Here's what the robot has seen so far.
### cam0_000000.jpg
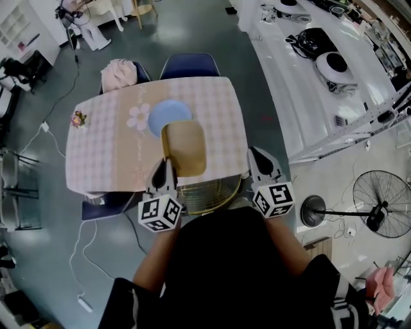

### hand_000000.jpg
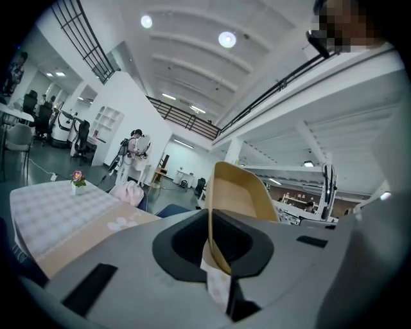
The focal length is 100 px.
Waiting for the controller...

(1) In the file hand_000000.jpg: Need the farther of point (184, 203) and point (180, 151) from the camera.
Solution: Point (180, 151)
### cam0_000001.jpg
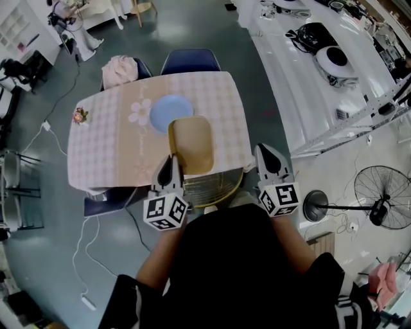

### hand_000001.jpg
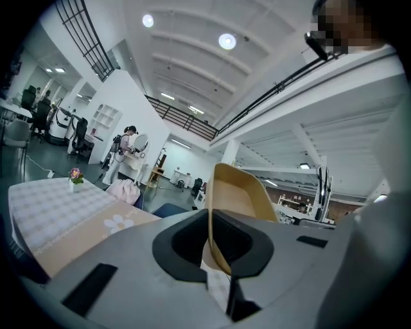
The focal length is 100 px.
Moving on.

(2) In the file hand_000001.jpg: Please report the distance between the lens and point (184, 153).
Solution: 5.42 m
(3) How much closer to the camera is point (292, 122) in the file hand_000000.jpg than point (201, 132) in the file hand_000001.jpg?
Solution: 3.82 m
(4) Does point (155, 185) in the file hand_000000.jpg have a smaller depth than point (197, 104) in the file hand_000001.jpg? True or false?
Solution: True
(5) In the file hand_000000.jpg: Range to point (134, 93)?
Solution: 2.47 m
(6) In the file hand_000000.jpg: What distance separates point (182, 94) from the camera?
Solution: 6.08 m
